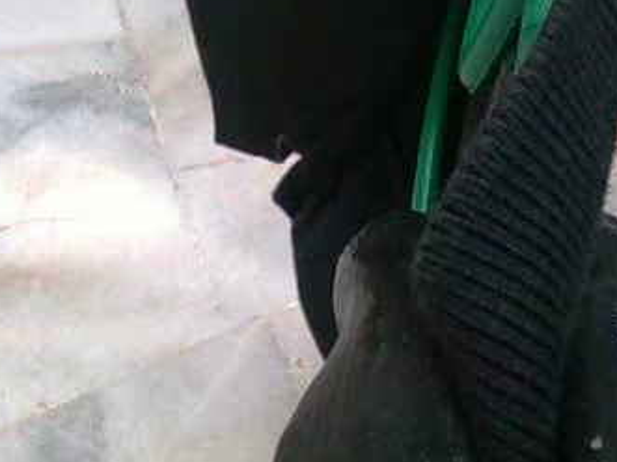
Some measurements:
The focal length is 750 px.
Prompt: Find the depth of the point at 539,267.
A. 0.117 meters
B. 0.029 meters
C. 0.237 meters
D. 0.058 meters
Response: D

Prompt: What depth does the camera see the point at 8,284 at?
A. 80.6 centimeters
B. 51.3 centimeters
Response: A

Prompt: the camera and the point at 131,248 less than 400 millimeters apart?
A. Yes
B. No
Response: B

